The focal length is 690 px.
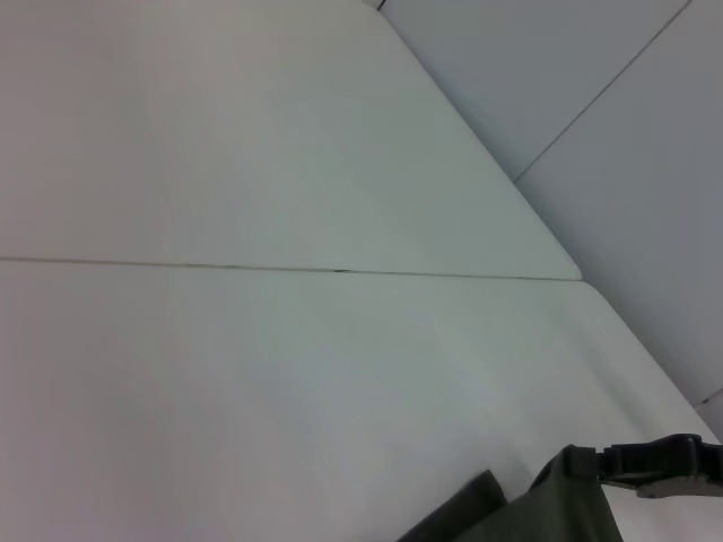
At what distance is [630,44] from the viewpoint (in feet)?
2.85

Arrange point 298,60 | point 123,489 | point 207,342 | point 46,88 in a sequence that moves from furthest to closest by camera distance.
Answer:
point 298,60, point 46,88, point 207,342, point 123,489

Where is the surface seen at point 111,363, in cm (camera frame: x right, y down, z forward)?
(-12.5, 4.5, 35.7)

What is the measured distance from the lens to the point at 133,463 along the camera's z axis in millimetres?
326

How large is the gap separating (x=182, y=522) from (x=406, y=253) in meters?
0.36

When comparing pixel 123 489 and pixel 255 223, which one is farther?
pixel 255 223

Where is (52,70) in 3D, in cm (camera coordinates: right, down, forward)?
(-21.4, -14.6, 49.4)

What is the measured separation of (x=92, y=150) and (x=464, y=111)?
678 millimetres

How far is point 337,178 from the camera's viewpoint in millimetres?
649

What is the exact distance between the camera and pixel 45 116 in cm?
45.5

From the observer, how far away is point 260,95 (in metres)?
0.67

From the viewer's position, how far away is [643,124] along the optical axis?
863mm

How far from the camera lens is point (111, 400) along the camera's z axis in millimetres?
342

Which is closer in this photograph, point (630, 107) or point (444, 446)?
point (444, 446)

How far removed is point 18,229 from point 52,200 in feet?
0.12

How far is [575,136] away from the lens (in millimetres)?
919

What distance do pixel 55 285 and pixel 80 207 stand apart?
6.9 cm
